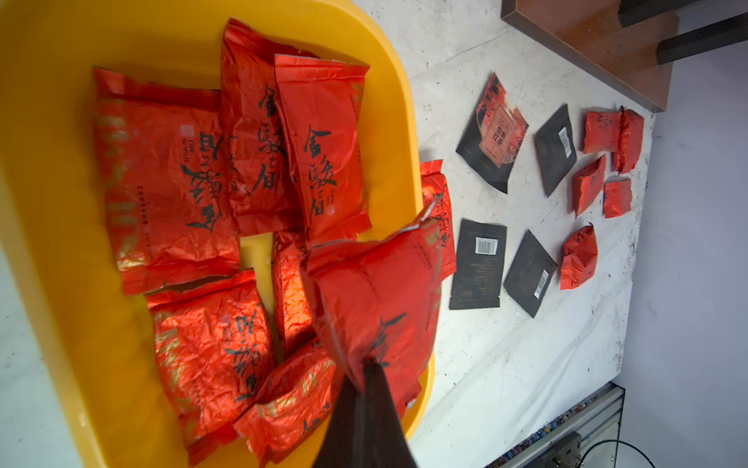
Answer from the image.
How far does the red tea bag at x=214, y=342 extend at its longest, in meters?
approx. 0.087 m

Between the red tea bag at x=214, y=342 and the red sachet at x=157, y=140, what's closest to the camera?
the red sachet

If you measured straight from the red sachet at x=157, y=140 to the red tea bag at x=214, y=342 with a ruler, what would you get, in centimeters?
approx. 10.2 cm

